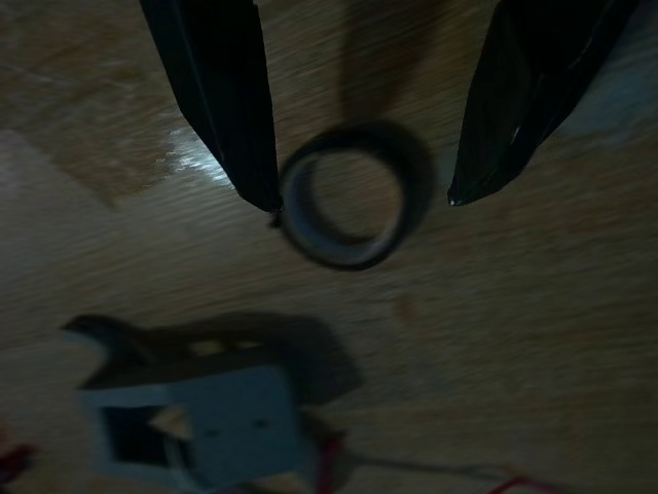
The surface at (546, 124) appears at a camera distance of 7.5 cm.
The surface at (485, 172) appears at a camera distance of 9.3 cm.
The surface at (546, 75) appears at a camera distance of 6.7 cm.
